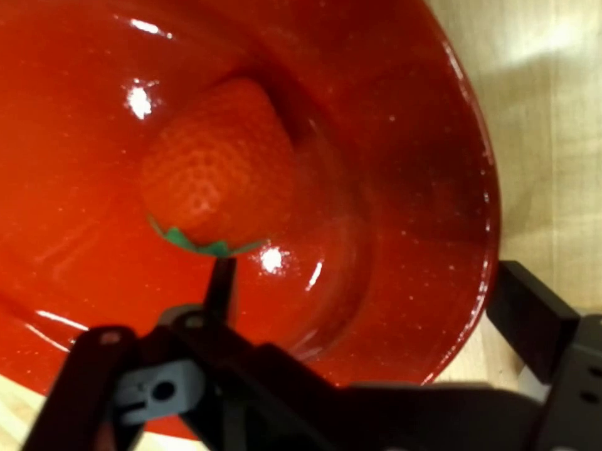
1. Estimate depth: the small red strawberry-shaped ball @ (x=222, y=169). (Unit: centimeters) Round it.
It's roughly 13cm from the lens.
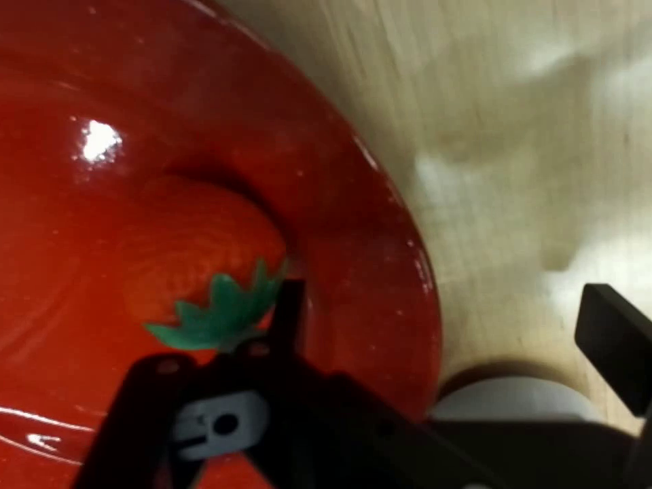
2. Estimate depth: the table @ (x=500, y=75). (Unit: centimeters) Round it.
It's roughly 13cm from the lens.
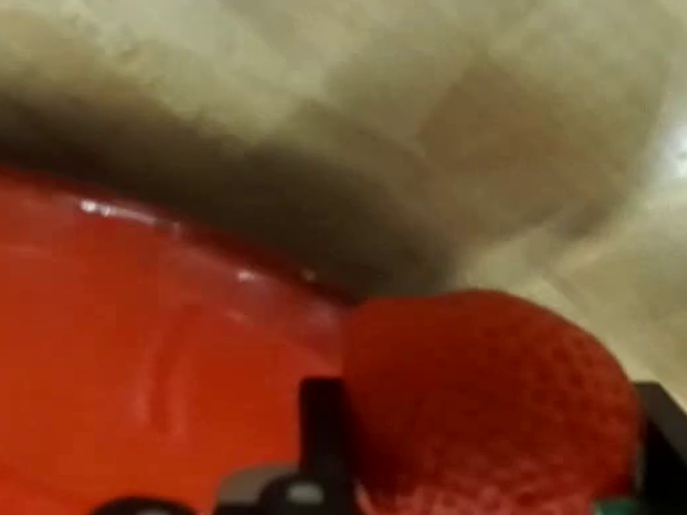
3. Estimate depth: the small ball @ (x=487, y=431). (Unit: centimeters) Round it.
It's roughly 14cm from the lens.
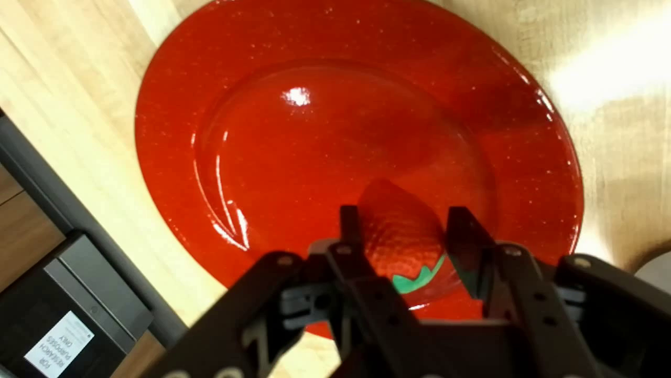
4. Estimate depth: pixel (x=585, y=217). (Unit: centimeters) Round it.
It's roughly 21cm from the lens.
